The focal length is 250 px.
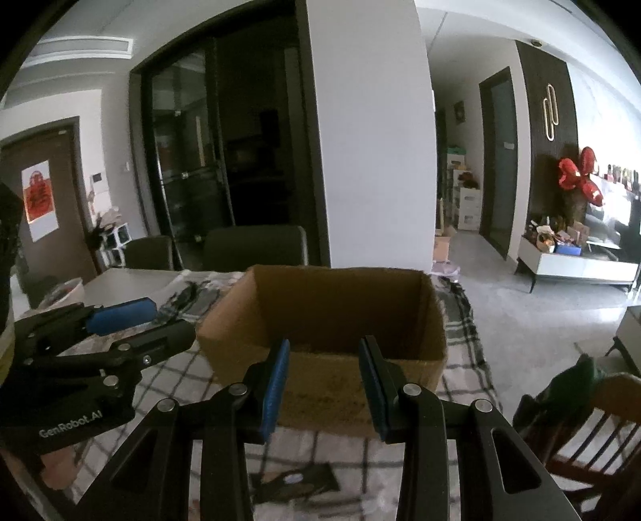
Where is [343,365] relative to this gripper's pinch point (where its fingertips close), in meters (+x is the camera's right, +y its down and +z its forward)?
(0.013, 0.030, 0.048)

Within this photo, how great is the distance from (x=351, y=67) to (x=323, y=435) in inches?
55.61

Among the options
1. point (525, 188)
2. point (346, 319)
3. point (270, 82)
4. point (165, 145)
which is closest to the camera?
point (346, 319)

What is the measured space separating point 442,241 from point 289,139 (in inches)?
49.55

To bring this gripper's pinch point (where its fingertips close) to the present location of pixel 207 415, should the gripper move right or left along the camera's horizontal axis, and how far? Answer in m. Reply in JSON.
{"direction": "left", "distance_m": 0.036}

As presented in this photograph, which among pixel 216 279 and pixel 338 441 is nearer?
pixel 338 441

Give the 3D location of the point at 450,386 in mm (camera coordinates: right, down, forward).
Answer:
(177, 154, 289)

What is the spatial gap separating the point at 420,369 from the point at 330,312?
0.185 meters

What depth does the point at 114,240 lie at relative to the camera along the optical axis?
1560mm

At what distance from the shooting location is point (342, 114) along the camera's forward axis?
3.444 ft

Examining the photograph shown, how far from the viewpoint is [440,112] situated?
3.162 metres

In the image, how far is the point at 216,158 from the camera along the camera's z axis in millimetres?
1398

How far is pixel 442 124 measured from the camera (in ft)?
10.698

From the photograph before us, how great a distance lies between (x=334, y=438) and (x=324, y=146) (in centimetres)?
124.5

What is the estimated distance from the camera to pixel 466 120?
8.883 feet

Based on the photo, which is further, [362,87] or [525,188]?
[525,188]

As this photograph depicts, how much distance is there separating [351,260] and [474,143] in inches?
114.57

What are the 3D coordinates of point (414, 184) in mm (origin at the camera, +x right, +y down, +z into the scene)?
(464, -469, 1151)

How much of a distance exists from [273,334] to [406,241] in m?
1.105

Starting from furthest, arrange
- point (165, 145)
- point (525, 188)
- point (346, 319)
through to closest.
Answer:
1. point (525, 188)
2. point (165, 145)
3. point (346, 319)

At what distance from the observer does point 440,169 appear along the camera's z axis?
322.5 cm

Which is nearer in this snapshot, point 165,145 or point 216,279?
point 216,279

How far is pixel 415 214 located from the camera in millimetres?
1225

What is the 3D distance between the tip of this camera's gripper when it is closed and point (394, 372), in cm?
4.8

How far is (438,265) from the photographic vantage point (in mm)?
1629

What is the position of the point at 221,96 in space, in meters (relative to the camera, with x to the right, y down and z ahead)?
(-0.680, -1.184, 1.204)

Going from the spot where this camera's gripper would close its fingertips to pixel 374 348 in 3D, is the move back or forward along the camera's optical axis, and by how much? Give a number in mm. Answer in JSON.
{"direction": "back", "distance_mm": 23}
